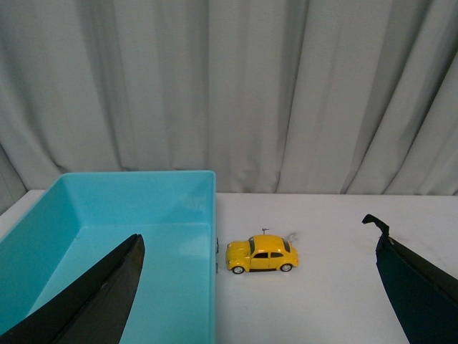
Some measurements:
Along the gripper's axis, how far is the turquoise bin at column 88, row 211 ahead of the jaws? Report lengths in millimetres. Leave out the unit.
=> 305
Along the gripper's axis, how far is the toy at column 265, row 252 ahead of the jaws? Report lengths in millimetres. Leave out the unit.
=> 212
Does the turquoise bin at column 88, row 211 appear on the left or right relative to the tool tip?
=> left
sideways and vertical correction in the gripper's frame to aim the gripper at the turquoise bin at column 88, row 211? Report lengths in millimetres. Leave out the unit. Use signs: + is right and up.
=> (-243, -220)
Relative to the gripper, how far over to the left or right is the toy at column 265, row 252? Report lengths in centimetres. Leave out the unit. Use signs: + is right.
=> 4.2
